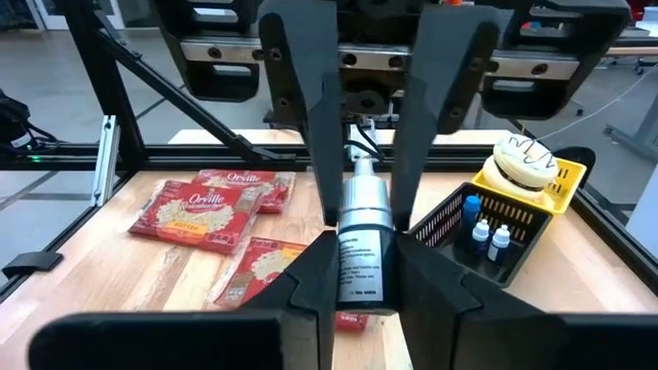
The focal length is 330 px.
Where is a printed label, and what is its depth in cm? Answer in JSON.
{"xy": [360, 282], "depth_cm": 8.6}
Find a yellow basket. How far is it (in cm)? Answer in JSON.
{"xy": [560, 190], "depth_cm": 44.1}
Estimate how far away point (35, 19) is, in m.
5.045
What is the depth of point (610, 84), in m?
3.288
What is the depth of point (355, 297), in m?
0.085
